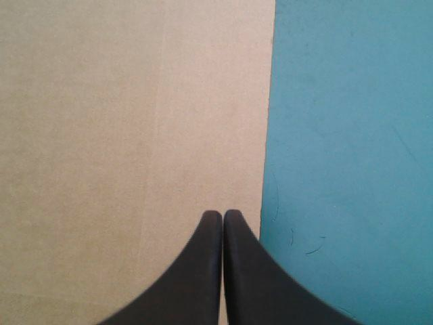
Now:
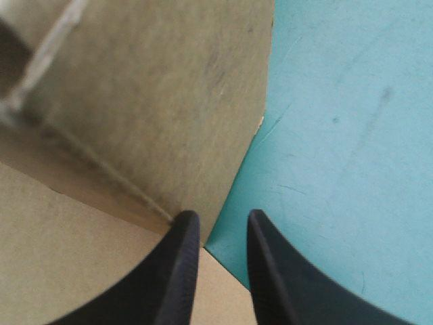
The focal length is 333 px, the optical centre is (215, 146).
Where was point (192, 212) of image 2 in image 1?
on the gripper
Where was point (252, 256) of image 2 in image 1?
on the gripper
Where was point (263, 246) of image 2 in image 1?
on the gripper
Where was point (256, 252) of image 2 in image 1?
on the gripper
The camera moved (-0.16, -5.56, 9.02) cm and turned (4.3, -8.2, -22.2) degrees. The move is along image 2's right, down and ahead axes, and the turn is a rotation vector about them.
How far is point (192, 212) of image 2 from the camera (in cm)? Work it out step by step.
In image 1: it moves with the camera, so can't triangulate
Depth by eye ~ 11.6 cm
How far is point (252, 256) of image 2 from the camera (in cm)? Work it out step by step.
In image 1: it moves with the camera, so can't triangulate
Depth by eye ~ 10.5 cm
